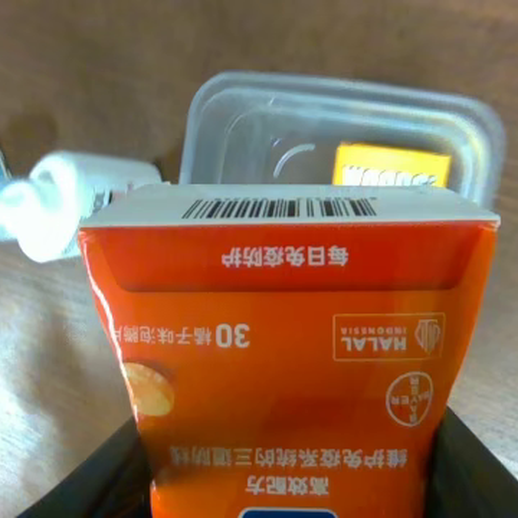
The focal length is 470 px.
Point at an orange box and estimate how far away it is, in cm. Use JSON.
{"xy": [288, 294], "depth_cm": 7.3}
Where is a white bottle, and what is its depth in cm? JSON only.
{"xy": [32, 210], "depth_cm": 23.0}
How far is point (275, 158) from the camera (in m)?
0.305
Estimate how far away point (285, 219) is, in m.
0.074
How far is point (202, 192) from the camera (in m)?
0.101
